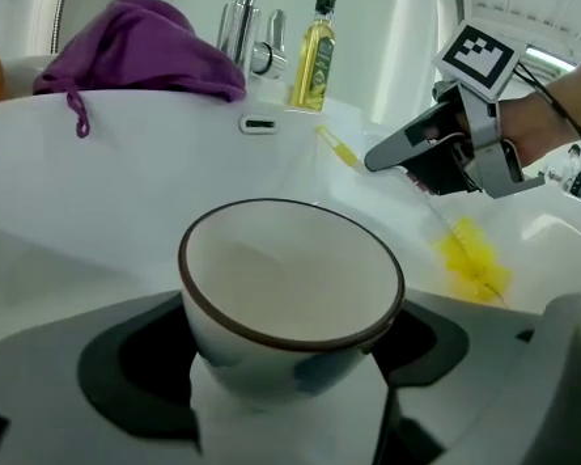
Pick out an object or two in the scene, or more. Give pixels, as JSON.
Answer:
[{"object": "cup", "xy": [291, 275]}, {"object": "yellow bristles", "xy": [469, 262]}]

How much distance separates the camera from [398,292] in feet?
0.29

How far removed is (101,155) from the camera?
87 mm

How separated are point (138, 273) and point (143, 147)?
99 mm

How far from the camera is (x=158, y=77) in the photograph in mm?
96

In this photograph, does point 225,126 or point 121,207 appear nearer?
point 121,207

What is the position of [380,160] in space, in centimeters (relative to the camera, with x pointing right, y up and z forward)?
(10.5, 8.0, 20.8)

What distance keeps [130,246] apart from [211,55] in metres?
0.17

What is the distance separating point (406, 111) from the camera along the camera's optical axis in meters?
1.05

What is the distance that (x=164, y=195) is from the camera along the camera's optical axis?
13.3 cm

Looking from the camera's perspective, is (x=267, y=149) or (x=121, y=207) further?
(x=267, y=149)

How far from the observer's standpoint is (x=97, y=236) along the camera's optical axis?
10.3 cm

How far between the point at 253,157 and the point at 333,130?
17.3cm

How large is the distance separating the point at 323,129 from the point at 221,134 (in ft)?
0.57

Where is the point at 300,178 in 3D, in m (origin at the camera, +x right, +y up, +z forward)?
(0.014, 0.074, 0.267)

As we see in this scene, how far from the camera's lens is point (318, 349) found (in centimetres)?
6.5

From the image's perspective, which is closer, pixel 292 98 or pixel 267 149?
pixel 267 149

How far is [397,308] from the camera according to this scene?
0.279ft
